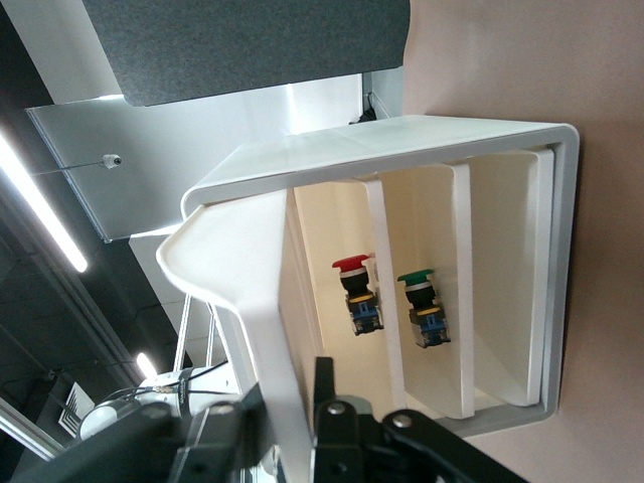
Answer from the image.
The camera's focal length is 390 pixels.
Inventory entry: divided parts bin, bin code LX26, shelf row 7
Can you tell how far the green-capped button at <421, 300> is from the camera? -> It's about 404 mm away.
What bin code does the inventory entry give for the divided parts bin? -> LX26
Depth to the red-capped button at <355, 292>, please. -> The depth is 397 mm.
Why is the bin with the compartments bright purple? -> It's white, not purple.
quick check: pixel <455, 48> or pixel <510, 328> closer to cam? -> Pixel <510, 328> is nearer.
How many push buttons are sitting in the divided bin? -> Two
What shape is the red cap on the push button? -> It is wide and rounded, like a mushroom top.
